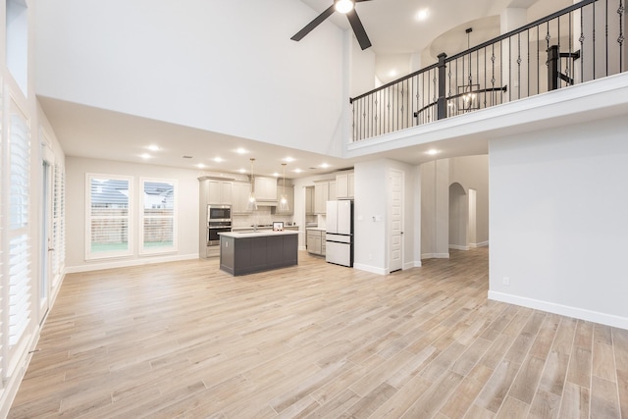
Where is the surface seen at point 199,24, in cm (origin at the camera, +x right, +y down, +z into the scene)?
(-178, -289, 404)

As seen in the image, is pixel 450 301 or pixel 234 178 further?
pixel 234 178

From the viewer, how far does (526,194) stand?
13.1 ft

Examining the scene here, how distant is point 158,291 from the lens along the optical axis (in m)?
4.70

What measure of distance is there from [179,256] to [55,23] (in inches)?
238

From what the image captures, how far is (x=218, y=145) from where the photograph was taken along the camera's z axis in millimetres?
5105

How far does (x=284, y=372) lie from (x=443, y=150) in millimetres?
4926

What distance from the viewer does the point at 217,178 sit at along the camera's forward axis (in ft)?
26.3

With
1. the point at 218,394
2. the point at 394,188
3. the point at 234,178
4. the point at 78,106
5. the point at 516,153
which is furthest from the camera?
the point at 234,178

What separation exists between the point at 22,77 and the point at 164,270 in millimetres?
4887

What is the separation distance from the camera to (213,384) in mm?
2205

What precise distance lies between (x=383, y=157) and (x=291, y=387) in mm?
4971

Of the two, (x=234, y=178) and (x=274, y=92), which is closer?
(x=274, y=92)

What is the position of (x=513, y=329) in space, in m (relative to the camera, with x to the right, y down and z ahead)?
(2.51, 1.50, 3.25)

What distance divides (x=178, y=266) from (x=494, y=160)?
24.5ft

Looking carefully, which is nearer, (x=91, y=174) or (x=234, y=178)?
(x=91, y=174)

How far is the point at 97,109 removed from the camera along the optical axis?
131 inches

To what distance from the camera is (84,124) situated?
3.88 m

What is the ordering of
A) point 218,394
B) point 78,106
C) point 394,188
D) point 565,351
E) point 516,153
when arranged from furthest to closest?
point 394,188 > point 516,153 > point 78,106 > point 565,351 > point 218,394

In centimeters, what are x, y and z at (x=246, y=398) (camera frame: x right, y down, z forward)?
(-53, 149, 203)

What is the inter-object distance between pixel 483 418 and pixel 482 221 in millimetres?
11225

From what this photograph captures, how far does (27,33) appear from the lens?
2.52 meters

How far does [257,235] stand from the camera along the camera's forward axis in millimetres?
6266
